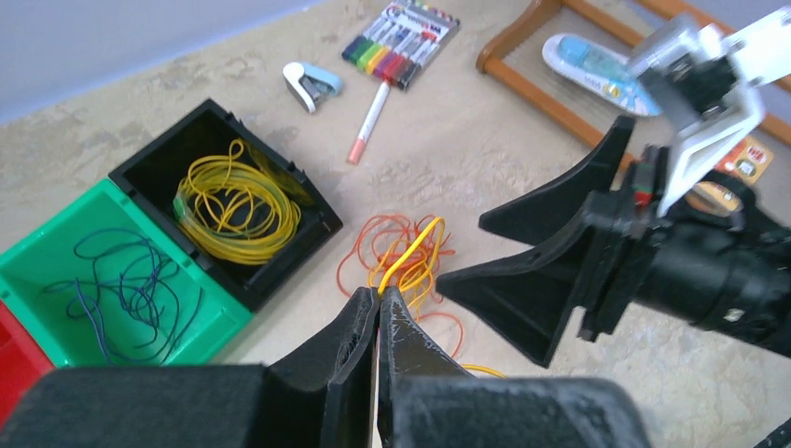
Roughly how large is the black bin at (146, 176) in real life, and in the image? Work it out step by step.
True span ≈ 18.2 cm
Opposite edges: (165, 133), (298, 266)
Span in pixels = √((298 - 165)² + (266 - 133)²) = 188 px
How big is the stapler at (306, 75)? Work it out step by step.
True span ≈ 5.5 cm
Opposite edges: (295, 62), (326, 98)
Span in pixels = √((326 - 295)² + (98 - 62)²) = 48 px
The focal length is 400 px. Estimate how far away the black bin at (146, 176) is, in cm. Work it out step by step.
Depth = focal length · true span / span in pixels = 400 · 18.2 / 188 = 38.7 cm
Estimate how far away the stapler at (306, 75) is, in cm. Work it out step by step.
Depth = focal length · true span / span in pixels = 400 · 5.5 / 48 = 45.8 cm
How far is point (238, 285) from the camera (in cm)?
35.2
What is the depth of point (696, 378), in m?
0.380
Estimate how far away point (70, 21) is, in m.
0.440
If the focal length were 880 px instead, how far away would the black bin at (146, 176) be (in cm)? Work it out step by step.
Depth = focal length · true span / span in pixels = 880 · 18.2 / 188 = 85.2 cm
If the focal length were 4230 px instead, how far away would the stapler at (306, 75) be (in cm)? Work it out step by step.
Depth = focal length · true span / span in pixels = 4230 · 5.5 / 48 = 484.7 cm
